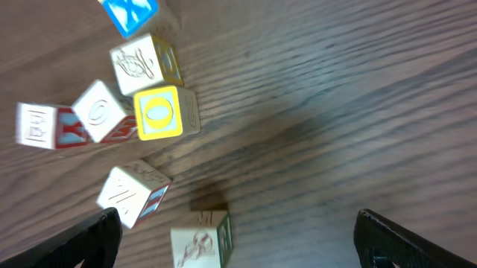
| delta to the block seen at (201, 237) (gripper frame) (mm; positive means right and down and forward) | -21, +44, +32 |
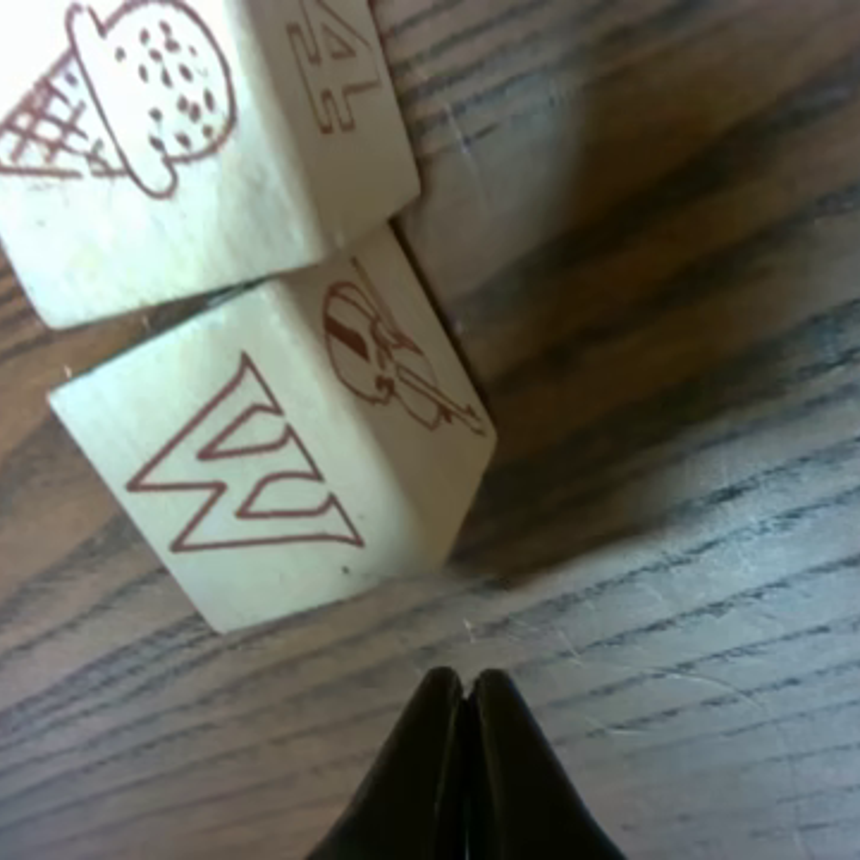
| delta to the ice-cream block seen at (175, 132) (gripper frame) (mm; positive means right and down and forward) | -22, -67, -9 |
